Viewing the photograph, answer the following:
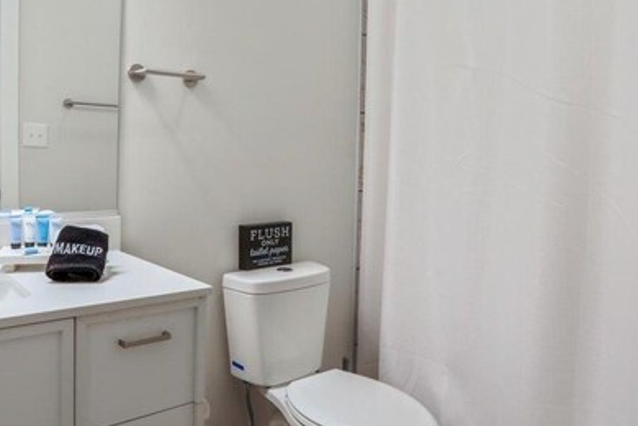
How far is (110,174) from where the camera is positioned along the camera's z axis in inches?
59.8

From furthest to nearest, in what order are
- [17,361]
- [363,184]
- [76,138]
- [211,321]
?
[363,184], [211,321], [76,138], [17,361]

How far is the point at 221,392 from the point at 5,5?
1.36 meters

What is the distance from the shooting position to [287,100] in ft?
6.38

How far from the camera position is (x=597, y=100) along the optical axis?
59.8 inches

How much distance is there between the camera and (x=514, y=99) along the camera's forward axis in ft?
5.51

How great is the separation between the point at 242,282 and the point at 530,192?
0.91 metres

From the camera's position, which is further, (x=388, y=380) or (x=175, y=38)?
(x=388, y=380)

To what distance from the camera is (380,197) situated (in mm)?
2119

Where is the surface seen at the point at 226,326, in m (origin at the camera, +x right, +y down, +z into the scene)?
(-0.31, 0.38, 1.84)

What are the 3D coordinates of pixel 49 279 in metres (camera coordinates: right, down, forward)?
(-0.61, 0.15, 1.20)

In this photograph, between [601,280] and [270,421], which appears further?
[270,421]

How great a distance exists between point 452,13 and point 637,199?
2.63ft

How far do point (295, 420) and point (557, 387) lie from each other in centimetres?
74

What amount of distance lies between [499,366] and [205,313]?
0.98 meters

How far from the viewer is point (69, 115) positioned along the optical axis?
1431 mm

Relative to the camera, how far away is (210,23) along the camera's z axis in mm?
1691

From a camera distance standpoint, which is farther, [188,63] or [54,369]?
[188,63]

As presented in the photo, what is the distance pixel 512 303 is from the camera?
1.71 metres

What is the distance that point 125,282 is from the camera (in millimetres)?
1211

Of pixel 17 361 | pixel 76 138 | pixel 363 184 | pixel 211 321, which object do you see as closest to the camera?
pixel 17 361

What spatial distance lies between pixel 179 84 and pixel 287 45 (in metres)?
0.47

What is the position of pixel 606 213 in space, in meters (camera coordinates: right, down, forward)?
(0.75, 0.00, 1.52)
